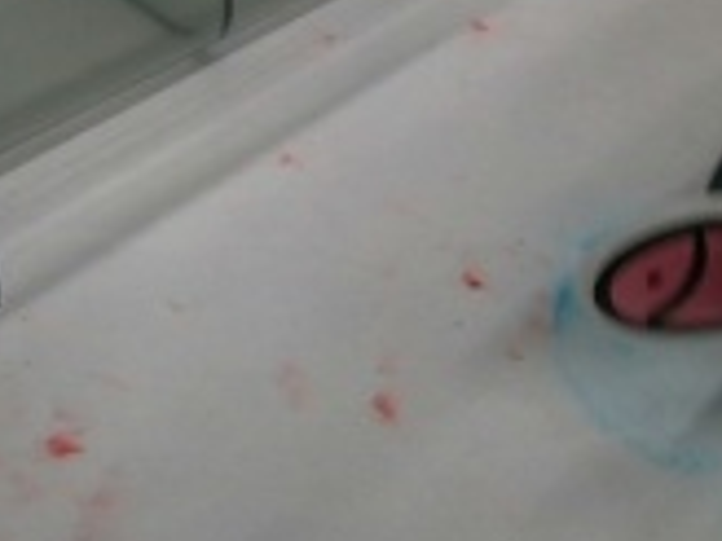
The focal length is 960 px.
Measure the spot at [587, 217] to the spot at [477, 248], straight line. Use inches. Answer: 0.9 in
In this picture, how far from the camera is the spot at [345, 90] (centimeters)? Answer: 19.0 cm
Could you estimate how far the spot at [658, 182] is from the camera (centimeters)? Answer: 18.3 cm
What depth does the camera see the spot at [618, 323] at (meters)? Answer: 0.147 m
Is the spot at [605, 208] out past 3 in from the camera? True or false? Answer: True
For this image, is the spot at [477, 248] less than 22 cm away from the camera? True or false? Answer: True
